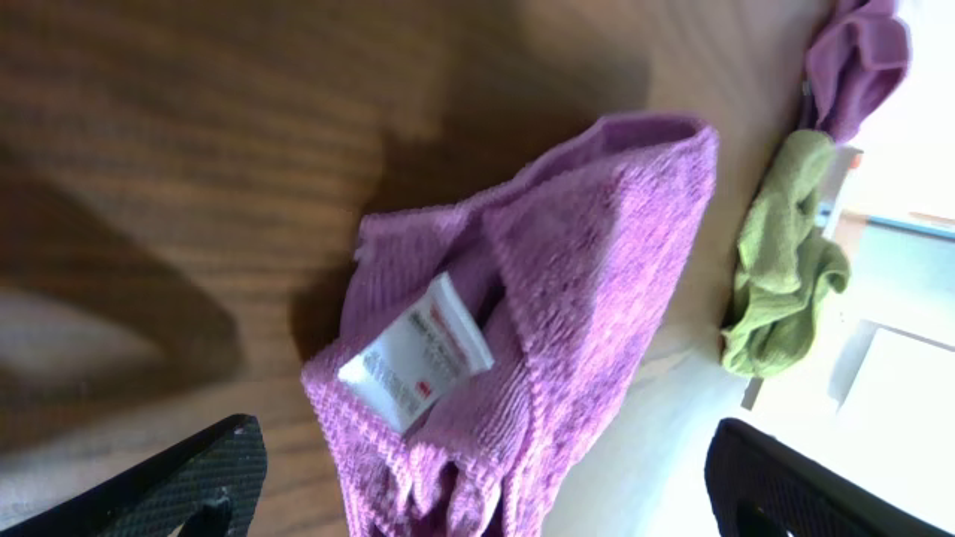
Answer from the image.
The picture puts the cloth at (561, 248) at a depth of 11.4 centimetres.
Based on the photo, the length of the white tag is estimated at 2.9 centimetres.
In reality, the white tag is 2.0 centimetres wide.
